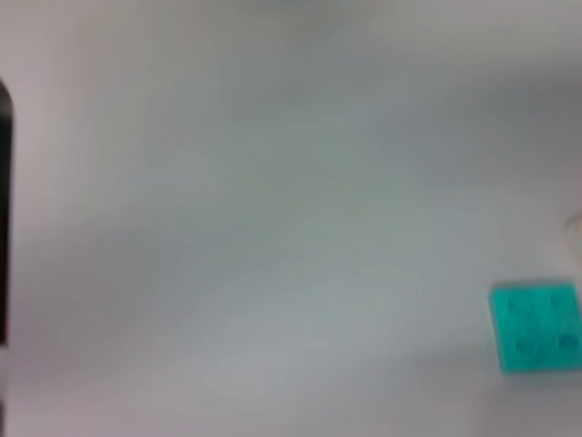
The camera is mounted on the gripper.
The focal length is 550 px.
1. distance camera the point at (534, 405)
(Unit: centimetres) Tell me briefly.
Estimated at 21.4cm.
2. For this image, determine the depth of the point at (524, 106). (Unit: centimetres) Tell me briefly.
About 26.1cm from the camera.
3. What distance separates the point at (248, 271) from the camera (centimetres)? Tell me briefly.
About 25.1cm from the camera.
